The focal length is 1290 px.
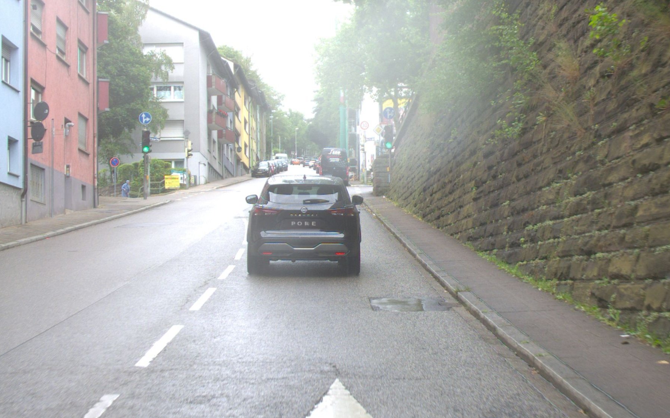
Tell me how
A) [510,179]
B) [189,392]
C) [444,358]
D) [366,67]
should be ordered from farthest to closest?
1. [366,67]
2. [510,179]
3. [444,358]
4. [189,392]

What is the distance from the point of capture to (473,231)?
27375 mm

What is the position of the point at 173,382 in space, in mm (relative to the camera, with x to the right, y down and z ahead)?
(-1245, 1334, 9946)

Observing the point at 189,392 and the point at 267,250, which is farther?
the point at 267,250

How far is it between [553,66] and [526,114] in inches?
41.6

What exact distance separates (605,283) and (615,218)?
2.40ft

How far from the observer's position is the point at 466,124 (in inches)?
1281

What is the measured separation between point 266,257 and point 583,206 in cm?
573

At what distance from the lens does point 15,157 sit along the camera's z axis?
1413 inches

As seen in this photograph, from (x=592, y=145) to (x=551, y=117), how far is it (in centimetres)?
302

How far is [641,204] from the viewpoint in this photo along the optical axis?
13102 millimetres

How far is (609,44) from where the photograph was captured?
16.4 m

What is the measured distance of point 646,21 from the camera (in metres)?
14.2

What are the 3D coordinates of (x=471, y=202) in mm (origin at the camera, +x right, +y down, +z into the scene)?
(2968, -148, 28058)

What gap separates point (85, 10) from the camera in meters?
47.2

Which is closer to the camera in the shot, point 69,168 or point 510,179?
point 510,179

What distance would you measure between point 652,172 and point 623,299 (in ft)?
4.33

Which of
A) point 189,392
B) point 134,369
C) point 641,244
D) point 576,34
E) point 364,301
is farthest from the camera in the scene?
point 576,34

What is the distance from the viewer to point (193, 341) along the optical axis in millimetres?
12489

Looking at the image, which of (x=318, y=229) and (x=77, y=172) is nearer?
(x=318, y=229)

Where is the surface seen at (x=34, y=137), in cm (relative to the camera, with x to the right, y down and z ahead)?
(-891, -210, 3815)

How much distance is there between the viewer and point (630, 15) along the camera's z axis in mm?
15224

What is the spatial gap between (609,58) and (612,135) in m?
1.13
